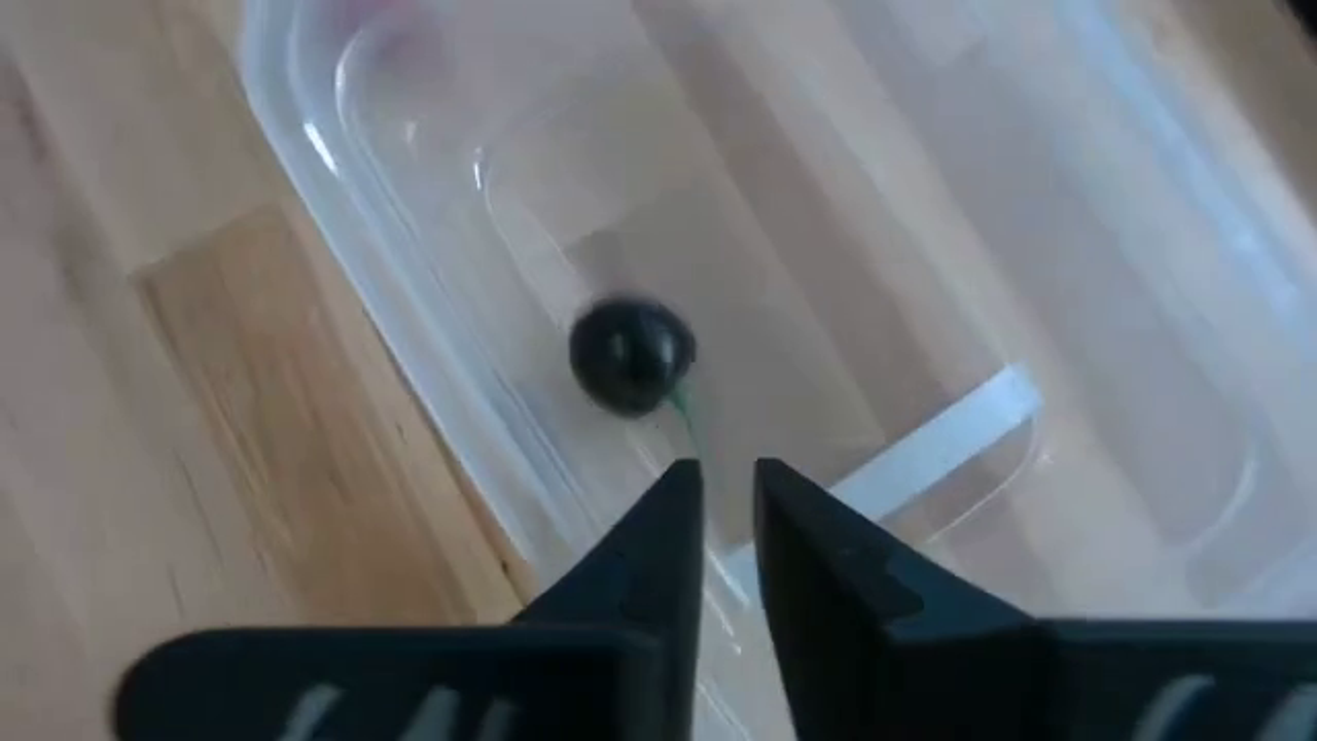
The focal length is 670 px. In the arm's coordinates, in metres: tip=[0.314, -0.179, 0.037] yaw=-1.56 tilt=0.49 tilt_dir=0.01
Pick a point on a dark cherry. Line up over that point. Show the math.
Dark cherry: pixel (632, 340)
Going straight down, the gripper lands at: (714, 480)
Gap right in the picture ≈ -0.018 m
Gap up in the picture ≈ 0.029 m
Picture right, in the arm's axes = (cos(yaw), sin(yaw)) = (cos(-1.56), sin(-1.56)) = (0.011, -1.000)
Picture up, in the arm's axes = (-sin(yaw), cos(yaw)) = (1.000, 0.011)
Move = gap right × picture right + gap up × picture up = -0.018 × (0.011, -1.000) + 0.029 × (1.000, 0.011) = (0.029, 0.018) m
Goal = tip + move = (0.314, -0.179) + (0.029, 0.018) = (0.343, -0.161) m
Distance to move = √(0.029² + 0.018²) = 0.034 m
Lined up before moving (within 0.02 m)? 0.034 ≥ 0.02, so no
